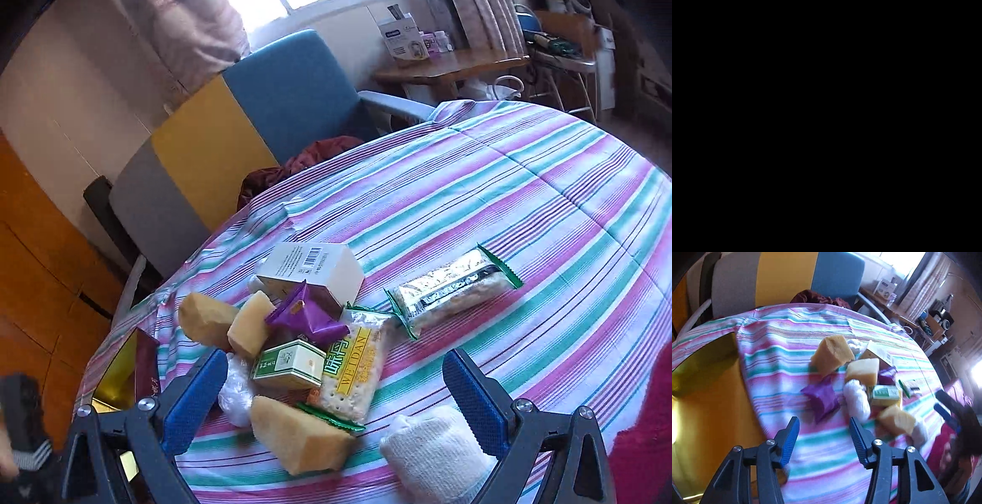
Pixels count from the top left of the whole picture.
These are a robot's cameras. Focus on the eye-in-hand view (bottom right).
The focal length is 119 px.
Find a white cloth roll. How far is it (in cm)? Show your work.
Pixel: (857, 398)
Opposite edges: (851, 380), (862, 423)
Size in pixels = sqrt((862 - 851)^2 + (423 - 380)^2) = 44 px
Real size ≈ 7.9 cm
Depth = focal length * real size / size in pixels = 119 * 7.9 / 44 = 21.4 cm
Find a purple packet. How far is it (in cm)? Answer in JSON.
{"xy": [821, 398], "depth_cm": 17.9}
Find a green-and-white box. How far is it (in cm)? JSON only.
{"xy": [885, 393], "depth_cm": 21.4}
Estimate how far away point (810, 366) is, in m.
0.242
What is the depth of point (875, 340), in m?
0.372
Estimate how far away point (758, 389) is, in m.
0.187
